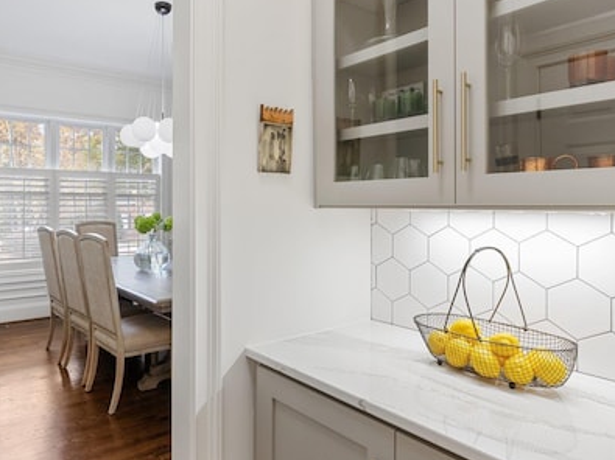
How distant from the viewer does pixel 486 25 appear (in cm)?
110

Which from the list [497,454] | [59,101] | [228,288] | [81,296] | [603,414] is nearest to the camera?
[497,454]

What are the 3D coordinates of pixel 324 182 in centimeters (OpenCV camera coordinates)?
(4, -15, 144)

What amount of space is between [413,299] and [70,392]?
2339 millimetres

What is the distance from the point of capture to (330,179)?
1422mm

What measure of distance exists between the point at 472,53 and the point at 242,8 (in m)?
0.62

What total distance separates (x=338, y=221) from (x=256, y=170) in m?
0.38

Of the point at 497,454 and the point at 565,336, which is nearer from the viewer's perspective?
the point at 497,454

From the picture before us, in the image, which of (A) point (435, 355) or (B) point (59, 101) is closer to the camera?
(A) point (435, 355)

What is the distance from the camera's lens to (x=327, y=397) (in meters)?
1.15

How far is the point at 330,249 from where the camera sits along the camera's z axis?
1560 mm

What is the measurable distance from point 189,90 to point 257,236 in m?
0.46

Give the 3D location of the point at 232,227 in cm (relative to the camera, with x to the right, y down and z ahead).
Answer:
(-22, -1, 128)

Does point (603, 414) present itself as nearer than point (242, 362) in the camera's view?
Yes

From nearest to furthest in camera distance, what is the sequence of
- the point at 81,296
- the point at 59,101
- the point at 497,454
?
the point at 497,454 < the point at 81,296 < the point at 59,101

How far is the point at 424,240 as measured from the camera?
5.14ft

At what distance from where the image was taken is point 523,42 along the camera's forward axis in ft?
3.60

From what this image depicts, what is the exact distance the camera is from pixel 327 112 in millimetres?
1409

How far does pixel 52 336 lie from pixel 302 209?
10.6 ft

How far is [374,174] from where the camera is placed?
134 cm

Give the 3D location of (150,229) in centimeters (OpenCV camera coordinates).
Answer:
(-131, -1, 365)

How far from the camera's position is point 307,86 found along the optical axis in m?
1.45

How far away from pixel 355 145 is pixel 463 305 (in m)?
0.59
